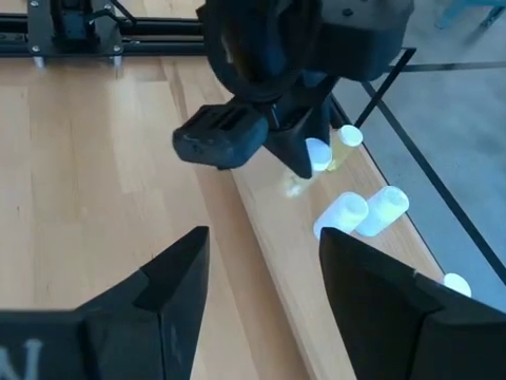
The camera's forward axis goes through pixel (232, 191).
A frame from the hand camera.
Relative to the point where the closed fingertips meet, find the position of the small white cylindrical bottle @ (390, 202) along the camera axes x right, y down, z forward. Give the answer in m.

0.152, -0.003, 0.240

